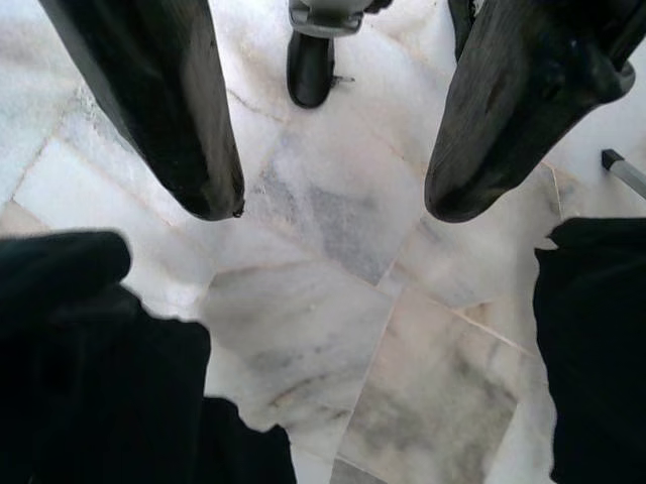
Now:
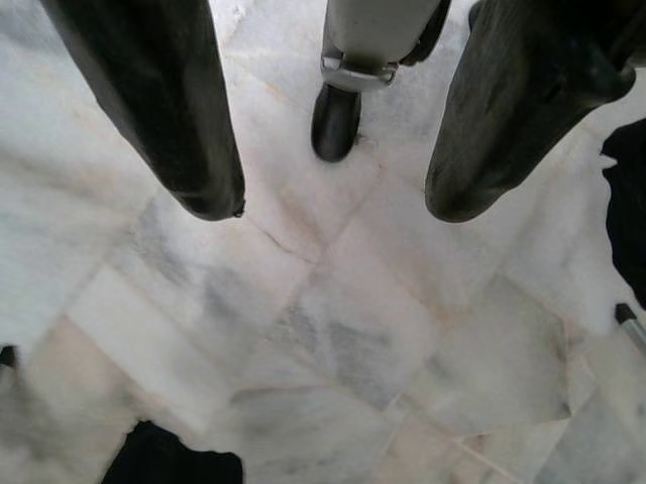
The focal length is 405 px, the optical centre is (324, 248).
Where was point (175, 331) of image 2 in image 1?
[139, 209]
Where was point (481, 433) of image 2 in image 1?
[483, 301]
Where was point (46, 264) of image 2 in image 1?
out of view
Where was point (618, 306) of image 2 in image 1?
[603, 151]
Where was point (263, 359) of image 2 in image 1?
[241, 234]
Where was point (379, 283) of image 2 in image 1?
[356, 141]
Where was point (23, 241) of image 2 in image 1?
out of view
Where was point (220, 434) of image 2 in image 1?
[202, 323]
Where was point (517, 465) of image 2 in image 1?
[523, 334]
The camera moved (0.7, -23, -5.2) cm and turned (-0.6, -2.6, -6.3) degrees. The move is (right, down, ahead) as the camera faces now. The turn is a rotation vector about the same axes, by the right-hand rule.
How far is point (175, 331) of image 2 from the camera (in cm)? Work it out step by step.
Same point in image 1: (139, 209)
Lens distortion: small
With the camera's turn undone = (139, 209) rotated by (0.6, 2.6, 6.3) degrees = (166, 187)
Parallax in y = 187 - 331 = -144 px
Pixels from centre = 187 - 248 = -61 px
Depth = (focal length * move down - pixels from centre * move ahead) / parallax = (405 * (-23) - (-61) * (-5.2)) / (-144) = (-9315 - 317.2) / (-144) = -9632.2 / (-144) = 66.9 cm
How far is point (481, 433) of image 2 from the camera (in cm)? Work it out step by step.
Same point in image 1: (483, 301)
Lens distortion: small
With the camera's turn undone = (483, 301) rotated by (0.6, 2.6, 6.3) degrees = (498, 316)
Parallax in y = 316 - 433 = -117 px
Pixels from centre = 316 - 248 = 68 px
Depth = (focal length * move down - pixels from centre * move ahead) / parallax = (405 * (-23) - 68 * (-5.2)) / (-117) = (-9315 - (-353.6)) / (-117) = -8961.4 / (-117) = 76.6 cm
